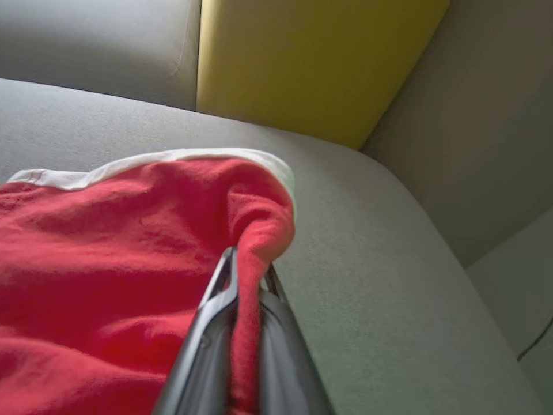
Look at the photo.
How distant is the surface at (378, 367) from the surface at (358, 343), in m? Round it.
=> Close to 0.02 m.
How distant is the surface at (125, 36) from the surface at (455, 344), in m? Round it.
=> Close to 0.68 m.
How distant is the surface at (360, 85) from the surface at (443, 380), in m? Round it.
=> Close to 0.36 m.
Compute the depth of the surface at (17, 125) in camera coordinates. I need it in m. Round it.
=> Its depth is about 0.23 m.
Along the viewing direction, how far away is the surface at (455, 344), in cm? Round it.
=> The camera is 25 cm from the surface at (455, 344).
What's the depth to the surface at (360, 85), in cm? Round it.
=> That's 42 cm.
